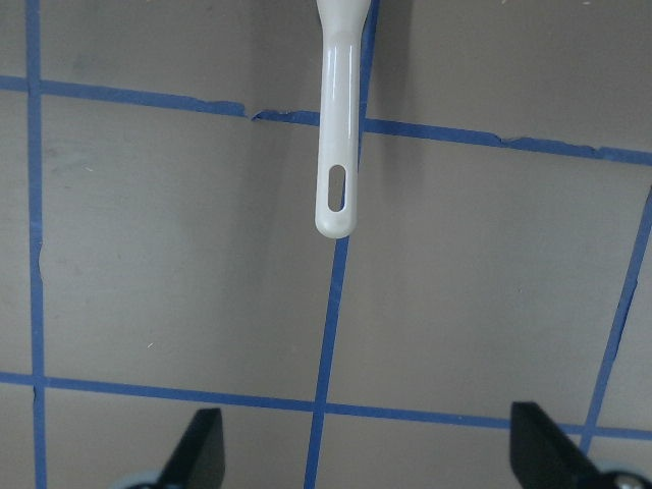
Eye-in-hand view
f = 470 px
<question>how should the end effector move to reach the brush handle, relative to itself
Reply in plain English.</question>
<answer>0.4 centimeters to the left, 18.0 centimeters up and 14.0 centimeters forward.</answer>
